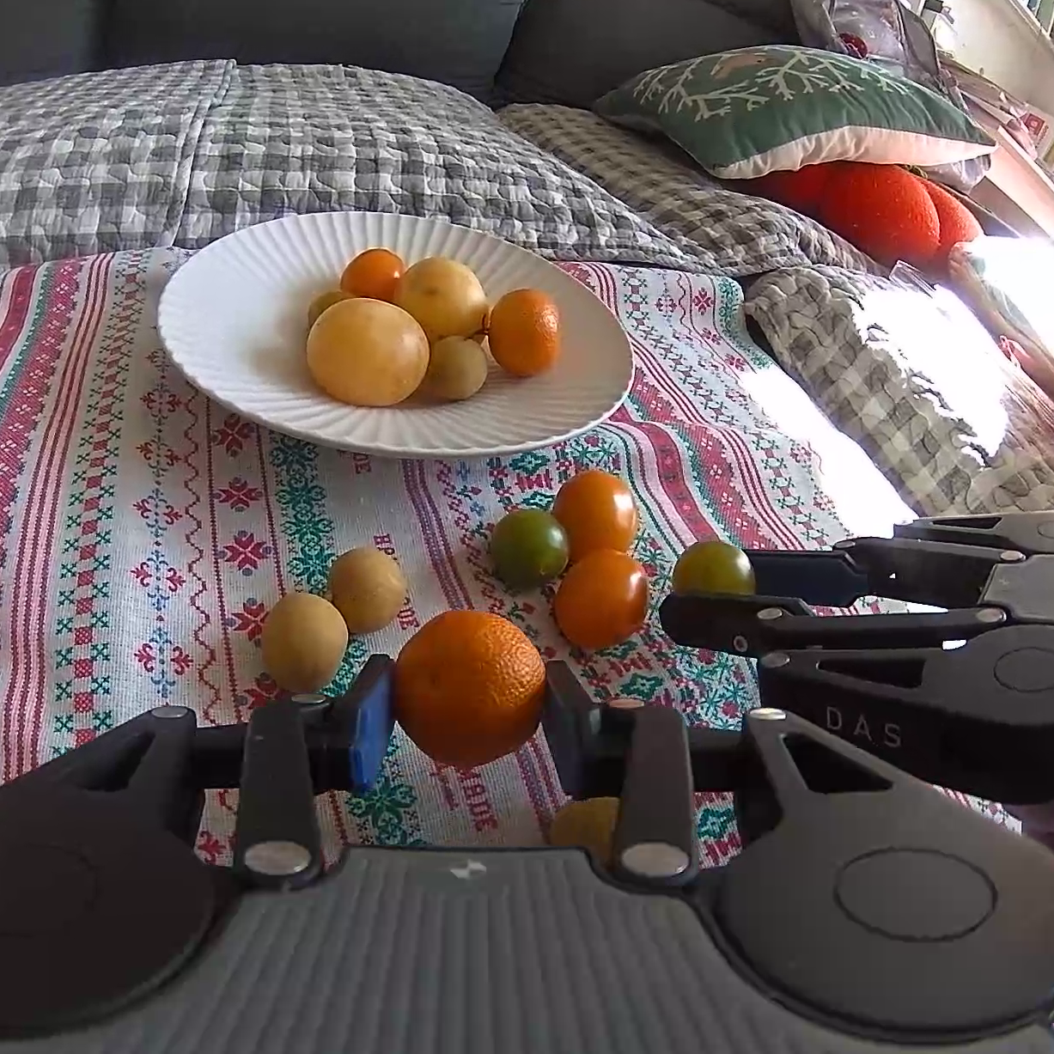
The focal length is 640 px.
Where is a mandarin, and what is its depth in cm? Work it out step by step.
Position in the image: (470, 688)
Endpoints: (421, 628), (518, 749)
Size in the image = sqrt((518 - 421)^2 + (749 - 628)^2) = 155 px
True size: about 3.4 cm
Depth = focal length * true size / size in the image = 640 * 3.4 / 155 = 14.0 cm
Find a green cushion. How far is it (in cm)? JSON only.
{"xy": [785, 103], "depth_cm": 44.7}
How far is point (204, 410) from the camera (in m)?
0.247
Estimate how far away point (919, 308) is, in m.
0.398
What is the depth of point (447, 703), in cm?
13.2
